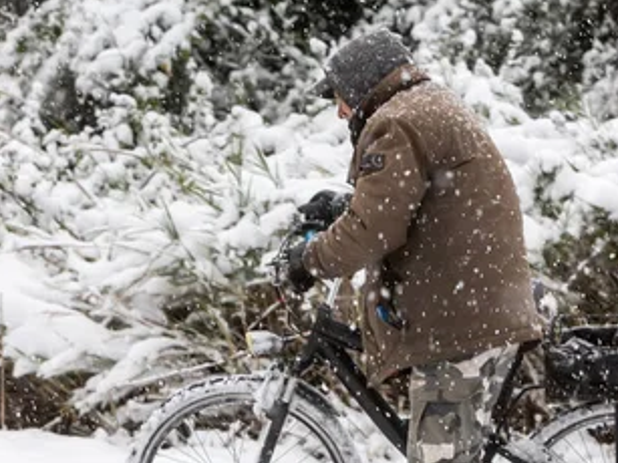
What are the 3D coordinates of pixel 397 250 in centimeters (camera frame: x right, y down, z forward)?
(26, 6, 691)

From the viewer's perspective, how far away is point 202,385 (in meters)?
7.96

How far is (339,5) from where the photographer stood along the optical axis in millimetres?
19947

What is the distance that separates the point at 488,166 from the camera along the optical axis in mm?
6750

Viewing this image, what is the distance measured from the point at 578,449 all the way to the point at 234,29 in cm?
1089

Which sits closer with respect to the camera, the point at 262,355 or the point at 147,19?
the point at 262,355

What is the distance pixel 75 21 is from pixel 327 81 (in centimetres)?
1066

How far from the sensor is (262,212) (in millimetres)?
11063

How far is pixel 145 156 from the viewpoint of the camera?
1255 cm

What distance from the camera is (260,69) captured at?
18.6 meters

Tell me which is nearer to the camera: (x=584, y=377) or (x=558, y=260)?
(x=584, y=377)

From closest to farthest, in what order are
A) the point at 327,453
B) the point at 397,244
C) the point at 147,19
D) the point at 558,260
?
the point at 397,244 → the point at 327,453 → the point at 558,260 → the point at 147,19

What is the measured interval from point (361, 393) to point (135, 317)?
11.9 ft

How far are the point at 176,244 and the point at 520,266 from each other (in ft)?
14.2

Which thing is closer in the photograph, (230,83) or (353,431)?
(353,431)

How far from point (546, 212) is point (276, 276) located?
3804 mm

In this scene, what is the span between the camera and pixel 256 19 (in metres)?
18.3

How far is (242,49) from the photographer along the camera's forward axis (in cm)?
1836

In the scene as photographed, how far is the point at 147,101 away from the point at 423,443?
904 cm

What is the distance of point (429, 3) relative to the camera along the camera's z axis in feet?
59.2

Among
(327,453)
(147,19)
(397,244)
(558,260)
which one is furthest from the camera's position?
(147,19)

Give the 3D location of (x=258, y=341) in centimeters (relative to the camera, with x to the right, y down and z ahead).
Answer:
(-16, 36, 777)

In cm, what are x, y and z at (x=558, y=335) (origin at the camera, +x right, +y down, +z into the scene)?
(80, 33, 759)
